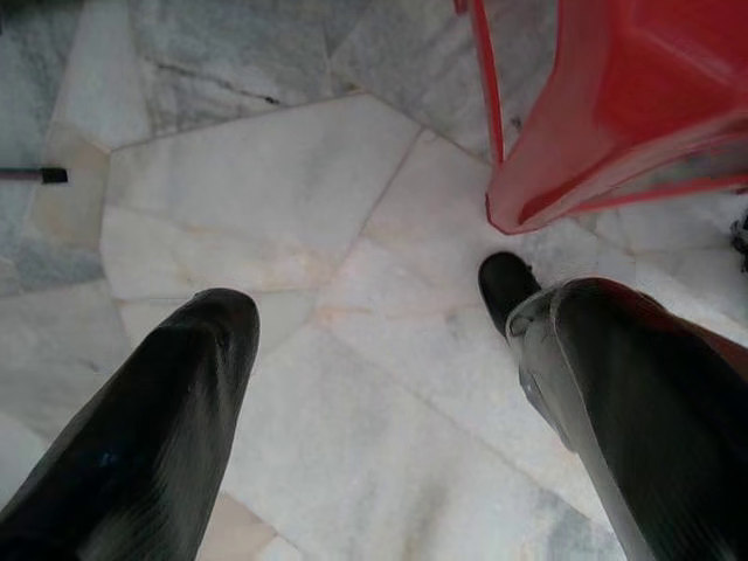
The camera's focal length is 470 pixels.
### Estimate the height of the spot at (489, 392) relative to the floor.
0.0 cm.

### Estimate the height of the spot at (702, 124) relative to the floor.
43.2 cm.

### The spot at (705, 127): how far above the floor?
43.0 cm.

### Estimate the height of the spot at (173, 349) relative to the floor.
57.8 cm.

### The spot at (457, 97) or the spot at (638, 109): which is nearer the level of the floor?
The spot at (457, 97).

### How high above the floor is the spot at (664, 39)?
44.2 cm.

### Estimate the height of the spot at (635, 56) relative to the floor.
43.8 cm.

